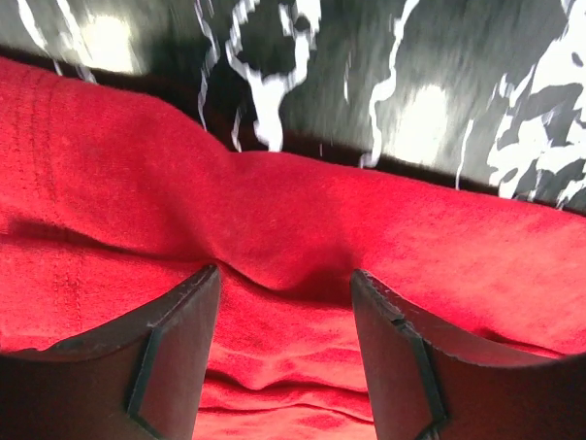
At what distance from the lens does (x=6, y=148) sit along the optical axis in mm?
107

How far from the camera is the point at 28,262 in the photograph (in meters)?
0.129

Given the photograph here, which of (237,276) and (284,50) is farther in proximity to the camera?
(237,276)

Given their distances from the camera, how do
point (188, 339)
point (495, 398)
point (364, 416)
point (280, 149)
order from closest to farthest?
point (495, 398)
point (188, 339)
point (280, 149)
point (364, 416)

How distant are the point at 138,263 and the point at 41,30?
0.249 ft

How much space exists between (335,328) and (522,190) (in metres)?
0.095

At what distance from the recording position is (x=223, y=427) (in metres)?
0.191

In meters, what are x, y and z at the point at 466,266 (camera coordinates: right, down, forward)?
(0.073, 0.020, 0.160)

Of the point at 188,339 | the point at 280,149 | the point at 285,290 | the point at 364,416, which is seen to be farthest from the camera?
the point at 364,416

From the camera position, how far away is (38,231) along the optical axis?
127 mm

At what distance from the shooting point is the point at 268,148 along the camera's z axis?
0.127 metres

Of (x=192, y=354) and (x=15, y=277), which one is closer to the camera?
(x=192, y=354)

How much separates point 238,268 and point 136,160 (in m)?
0.052

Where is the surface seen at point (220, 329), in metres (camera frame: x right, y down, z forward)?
(-0.029, 0.044, 0.152)

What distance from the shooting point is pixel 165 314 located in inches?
3.57

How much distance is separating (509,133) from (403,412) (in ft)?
0.355

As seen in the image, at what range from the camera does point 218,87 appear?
0.113 m

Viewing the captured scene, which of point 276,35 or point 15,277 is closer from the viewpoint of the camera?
point 276,35

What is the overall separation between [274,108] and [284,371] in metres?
0.118

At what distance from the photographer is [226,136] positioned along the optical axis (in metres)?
0.122

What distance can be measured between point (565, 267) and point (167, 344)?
173 mm

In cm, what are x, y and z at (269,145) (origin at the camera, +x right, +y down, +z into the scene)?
(-0.8, -2.5, 12.6)

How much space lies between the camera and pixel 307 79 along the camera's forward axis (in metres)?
0.116
